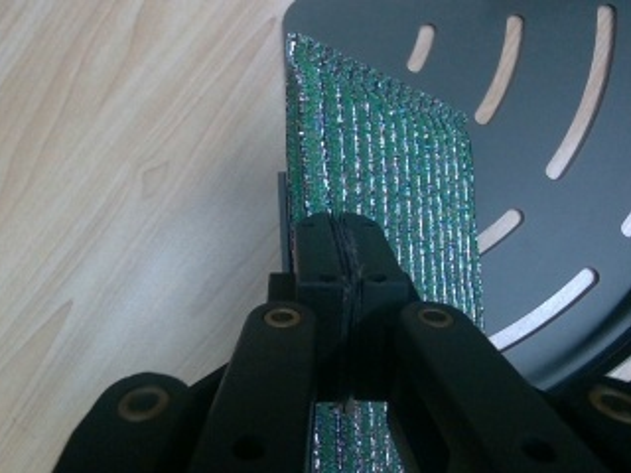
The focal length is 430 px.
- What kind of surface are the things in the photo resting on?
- A light wood-grain surface
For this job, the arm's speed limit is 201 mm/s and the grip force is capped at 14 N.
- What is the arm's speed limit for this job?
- The arm's speed limit is 201 mm/s.
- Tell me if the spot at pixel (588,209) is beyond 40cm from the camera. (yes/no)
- no
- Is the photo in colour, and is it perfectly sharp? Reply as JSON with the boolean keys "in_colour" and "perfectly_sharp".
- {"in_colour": true, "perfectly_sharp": false}
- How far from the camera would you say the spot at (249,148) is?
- approx. 21.0cm
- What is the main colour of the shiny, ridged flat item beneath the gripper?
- Green
